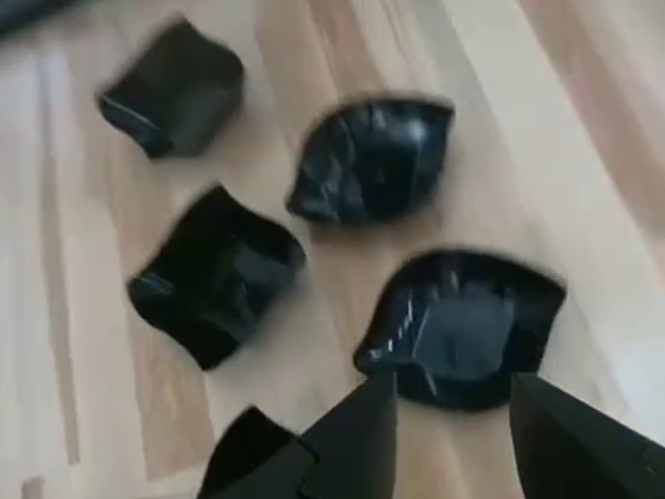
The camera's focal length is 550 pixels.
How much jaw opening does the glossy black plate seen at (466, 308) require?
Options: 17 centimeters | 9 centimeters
9 centimeters
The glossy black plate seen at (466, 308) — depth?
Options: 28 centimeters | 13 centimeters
28 centimeters
